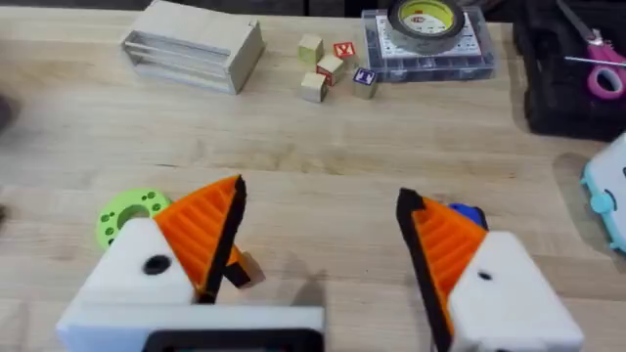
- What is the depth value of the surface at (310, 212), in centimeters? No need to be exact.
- Estimated at 45 centimeters.
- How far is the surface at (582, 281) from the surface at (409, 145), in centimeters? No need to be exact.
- That's roughly 25 centimeters.
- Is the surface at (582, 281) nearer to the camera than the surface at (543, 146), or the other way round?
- Going with the surface at (582, 281).
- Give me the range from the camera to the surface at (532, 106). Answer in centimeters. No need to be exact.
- Roughly 49 centimeters.
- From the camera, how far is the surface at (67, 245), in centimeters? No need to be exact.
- The surface at (67, 245) sits about 43 centimeters away.
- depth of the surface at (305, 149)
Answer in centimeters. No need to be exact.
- The depth is 49 centimeters.
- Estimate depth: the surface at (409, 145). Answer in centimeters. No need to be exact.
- Around 49 centimeters.
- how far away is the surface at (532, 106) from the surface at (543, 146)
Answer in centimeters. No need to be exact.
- approx 6 centimeters
